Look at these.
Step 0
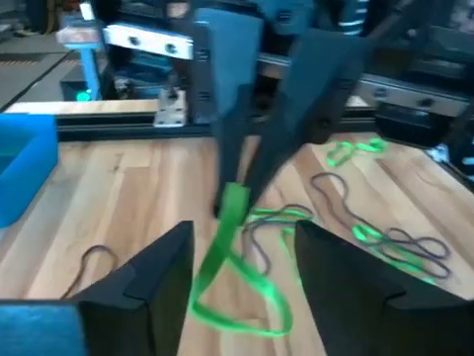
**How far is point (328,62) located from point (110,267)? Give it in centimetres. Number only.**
29

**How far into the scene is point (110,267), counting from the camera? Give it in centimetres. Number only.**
32

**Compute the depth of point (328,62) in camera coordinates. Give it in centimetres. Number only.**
12

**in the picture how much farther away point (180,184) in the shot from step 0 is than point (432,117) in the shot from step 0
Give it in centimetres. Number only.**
27

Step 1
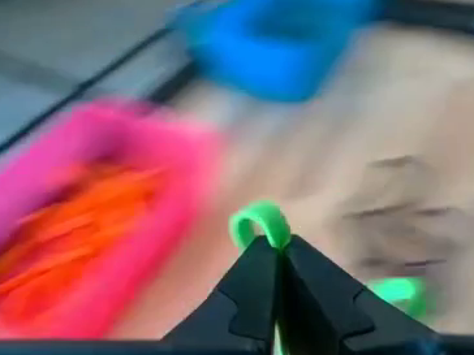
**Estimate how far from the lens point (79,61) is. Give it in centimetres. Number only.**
230

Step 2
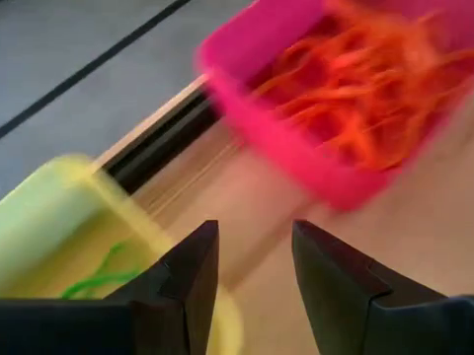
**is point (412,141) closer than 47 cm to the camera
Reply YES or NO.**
YES.

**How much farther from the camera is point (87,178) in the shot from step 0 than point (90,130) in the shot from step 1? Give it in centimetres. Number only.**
9

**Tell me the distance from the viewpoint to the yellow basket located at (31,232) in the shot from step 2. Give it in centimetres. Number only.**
17

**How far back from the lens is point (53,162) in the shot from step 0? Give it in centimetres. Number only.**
46

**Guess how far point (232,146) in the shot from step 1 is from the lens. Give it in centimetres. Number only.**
40

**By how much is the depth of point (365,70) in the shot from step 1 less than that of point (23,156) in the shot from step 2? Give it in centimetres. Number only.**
88

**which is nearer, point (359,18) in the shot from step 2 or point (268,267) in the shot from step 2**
point (268,267) in the shot from step 2

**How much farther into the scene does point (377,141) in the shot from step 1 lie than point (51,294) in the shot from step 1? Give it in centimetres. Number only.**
11

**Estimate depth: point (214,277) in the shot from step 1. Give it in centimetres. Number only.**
30

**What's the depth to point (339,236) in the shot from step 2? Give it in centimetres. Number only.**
19

